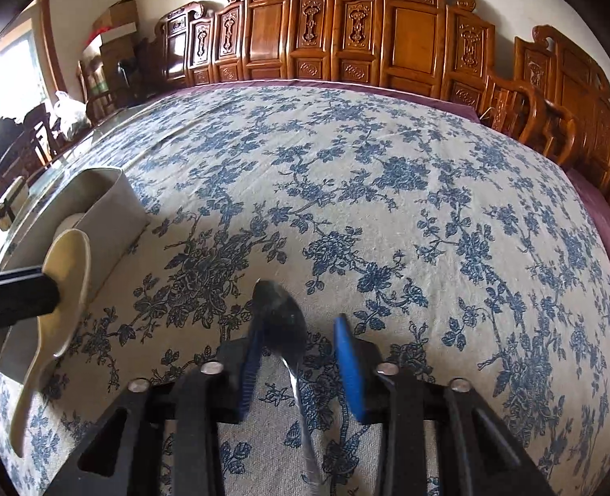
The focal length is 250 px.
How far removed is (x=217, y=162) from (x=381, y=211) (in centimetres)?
17.8

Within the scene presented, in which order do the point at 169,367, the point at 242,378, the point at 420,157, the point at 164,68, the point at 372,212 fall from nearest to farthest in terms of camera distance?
the point at 242,378, the point at 169,367, the point at 372,212, the point at 420,157, the point at 164,68

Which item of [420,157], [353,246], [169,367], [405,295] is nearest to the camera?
[169,367]

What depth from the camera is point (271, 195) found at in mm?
202

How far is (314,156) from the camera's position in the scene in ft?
0.790

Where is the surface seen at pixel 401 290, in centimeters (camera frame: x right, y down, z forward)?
(5.8, 2.5, 14.0)

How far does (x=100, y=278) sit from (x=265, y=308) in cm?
14.5

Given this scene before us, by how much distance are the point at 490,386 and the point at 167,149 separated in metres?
0.419

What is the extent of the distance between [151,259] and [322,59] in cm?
114.3

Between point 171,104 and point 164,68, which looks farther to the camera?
point 164,68

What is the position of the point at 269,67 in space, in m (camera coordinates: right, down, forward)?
(-0.168, -0.906, 0.996)

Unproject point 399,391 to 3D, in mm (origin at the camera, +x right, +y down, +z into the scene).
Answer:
(29, 43, 62)

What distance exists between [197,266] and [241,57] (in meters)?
1.354

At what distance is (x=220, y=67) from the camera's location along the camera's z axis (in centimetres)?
107.3

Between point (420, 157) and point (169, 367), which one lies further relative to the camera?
point (420, 157)

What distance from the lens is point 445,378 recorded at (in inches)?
4.05

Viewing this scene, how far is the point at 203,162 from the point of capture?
25.2 centimetres

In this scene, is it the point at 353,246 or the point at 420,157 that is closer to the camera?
the point at 353,246

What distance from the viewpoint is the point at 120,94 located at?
1093mm

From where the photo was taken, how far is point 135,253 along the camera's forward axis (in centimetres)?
17.0

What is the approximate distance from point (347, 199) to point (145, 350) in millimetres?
182

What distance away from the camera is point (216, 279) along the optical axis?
5.93 inches

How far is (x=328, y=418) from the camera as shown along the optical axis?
0.318 feet
